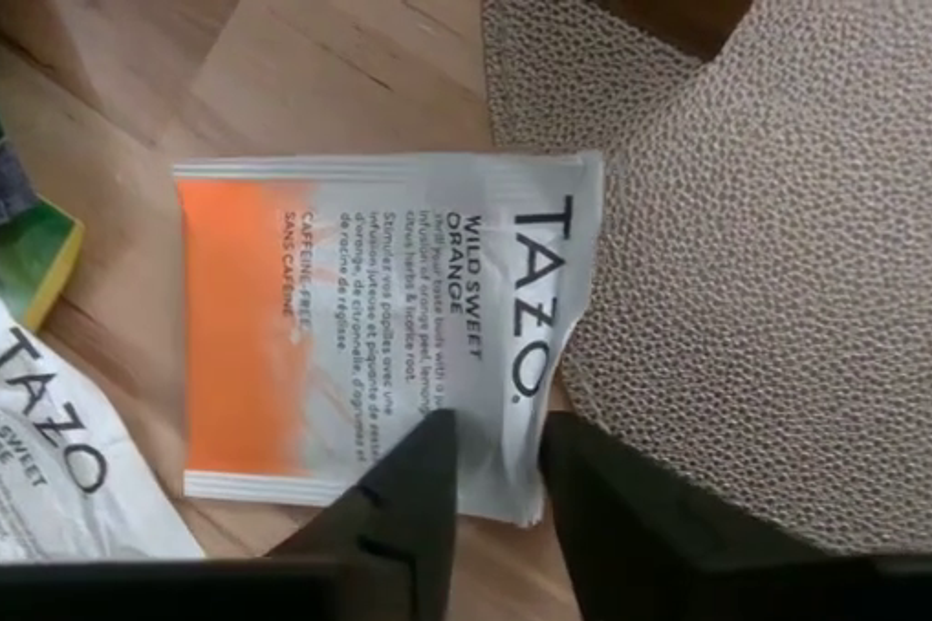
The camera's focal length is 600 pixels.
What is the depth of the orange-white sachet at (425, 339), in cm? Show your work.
Actual span ≈ 6.3 cm
Endpoints: (187, 339), (568, 339)
Span in the image = 568 - 187 = 381 px
Distance from the camera = focal length × actual span / span in the image = 600 × 6.3 / 381 = 9.9 cm
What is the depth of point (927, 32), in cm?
8.5
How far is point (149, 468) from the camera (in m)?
0.102
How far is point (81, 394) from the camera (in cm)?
10.3
